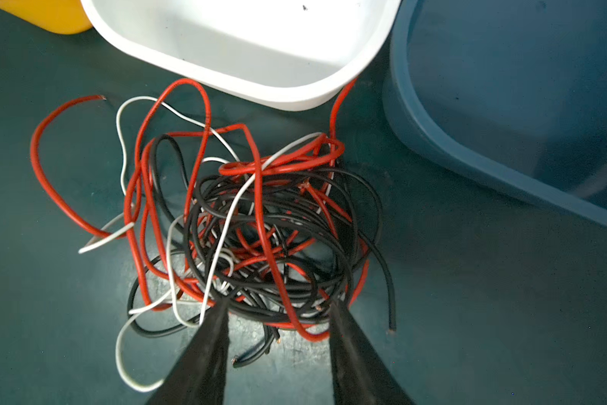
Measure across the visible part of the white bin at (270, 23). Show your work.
Actual span ≈ 14.4 cm
Edges: (95, 27), (390, 27)
Span in the image = 390 - 95 = 295 px
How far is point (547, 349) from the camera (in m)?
0.15
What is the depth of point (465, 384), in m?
0.16
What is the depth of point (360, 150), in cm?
17.6
